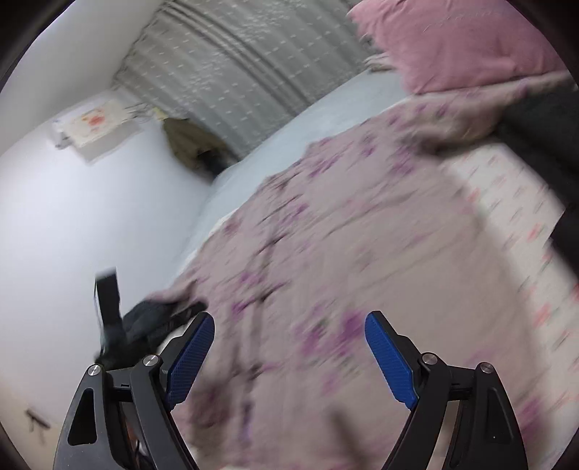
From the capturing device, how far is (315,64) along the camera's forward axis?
163.9cm

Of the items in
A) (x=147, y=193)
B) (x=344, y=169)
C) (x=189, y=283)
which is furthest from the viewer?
(x=147, y=193)

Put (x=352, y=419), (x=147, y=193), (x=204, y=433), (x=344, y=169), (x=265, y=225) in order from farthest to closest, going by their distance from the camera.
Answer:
1. (x=147, y=193)
2. (x=265, y=225)
3. (x=344, y=169)
4. (x=204, y=433)
5. (x=352, y=419)

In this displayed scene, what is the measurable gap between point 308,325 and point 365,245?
0.10 metres

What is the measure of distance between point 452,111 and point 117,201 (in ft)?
7.09

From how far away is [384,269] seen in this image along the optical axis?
197 mm

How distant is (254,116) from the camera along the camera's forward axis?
2.11 meters

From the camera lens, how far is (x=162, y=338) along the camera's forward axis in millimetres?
203

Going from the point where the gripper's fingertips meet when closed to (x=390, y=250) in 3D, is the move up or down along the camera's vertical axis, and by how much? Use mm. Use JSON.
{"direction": "up", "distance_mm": 40}

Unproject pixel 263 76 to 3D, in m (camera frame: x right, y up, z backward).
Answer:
(-0.279, 1.816, -1.731)

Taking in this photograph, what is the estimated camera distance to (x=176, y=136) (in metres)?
1.97

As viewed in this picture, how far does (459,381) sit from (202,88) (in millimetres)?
2800

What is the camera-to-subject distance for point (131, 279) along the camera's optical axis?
1.40 metres

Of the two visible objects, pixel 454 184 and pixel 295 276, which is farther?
pixel 295 276

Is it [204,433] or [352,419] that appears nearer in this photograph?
[352,419]

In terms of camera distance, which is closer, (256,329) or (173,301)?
(256,329)

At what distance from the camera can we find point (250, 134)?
7.490 feet

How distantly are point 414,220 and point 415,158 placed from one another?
0.373ft

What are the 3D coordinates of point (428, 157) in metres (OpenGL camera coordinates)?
(0.184, 0.129, -0.236)

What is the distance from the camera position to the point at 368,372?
0.15 meters

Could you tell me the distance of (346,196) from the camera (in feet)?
1.01

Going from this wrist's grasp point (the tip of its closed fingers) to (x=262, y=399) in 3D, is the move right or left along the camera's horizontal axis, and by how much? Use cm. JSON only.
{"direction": "left", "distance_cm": 3.1}

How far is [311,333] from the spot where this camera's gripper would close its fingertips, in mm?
99

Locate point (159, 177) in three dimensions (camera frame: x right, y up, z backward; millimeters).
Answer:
(-1356, 794, -1934)

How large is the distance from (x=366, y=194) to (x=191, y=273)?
1.820ft

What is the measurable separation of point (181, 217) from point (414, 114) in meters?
2.19

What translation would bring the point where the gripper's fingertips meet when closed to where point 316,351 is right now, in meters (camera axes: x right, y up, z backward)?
(0.023, -0.055, -0.068)
